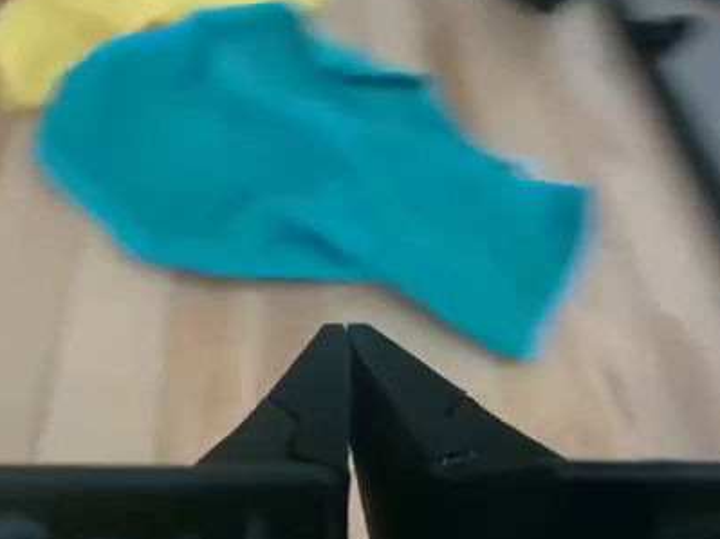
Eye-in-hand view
Tell me the distance between the camera and the teal towel at (267,159).
a) 32.6cm
b) 65.6cm
c) 131.9cm
=> a)
Estimate the physical length of the teal towel at (267,159) from the picture.
a) 15.4cm
b) 7.2cm
c) 33.1cm
=> c)
